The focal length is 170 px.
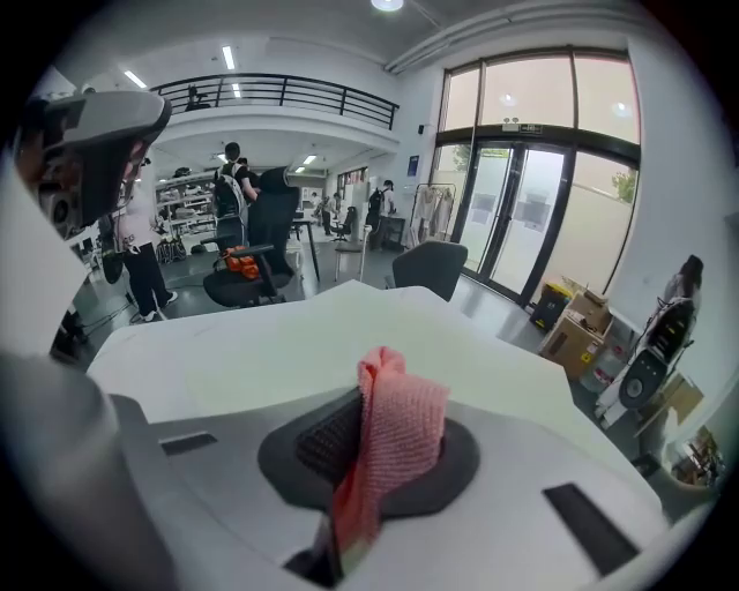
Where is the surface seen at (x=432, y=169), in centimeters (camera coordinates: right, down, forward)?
(124.1, -279.0, 307.3)

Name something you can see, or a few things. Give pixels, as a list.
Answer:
- board (267, 352)
- cloth (393, 433)

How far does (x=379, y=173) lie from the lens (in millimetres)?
4171

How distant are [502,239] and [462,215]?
0.88 meters

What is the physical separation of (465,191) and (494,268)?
147.1 centimetres

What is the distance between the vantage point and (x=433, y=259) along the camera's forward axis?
86.8 cm

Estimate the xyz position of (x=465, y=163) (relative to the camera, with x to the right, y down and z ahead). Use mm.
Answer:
(1679, -2512, 2475)

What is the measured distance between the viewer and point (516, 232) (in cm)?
213.3

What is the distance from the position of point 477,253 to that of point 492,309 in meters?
1.21

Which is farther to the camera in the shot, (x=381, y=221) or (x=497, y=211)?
(x=381, y=221)

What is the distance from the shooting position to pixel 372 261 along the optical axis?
311.4 centimetres

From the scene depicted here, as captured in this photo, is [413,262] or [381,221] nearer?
[413,262]

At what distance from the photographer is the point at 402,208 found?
3.73 metres

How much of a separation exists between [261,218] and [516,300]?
3384mm

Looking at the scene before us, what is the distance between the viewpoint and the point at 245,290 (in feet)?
2.98

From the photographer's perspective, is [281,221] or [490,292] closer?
[281,221]

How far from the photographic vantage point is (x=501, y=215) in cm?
225.0

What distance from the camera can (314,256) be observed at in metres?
2.02
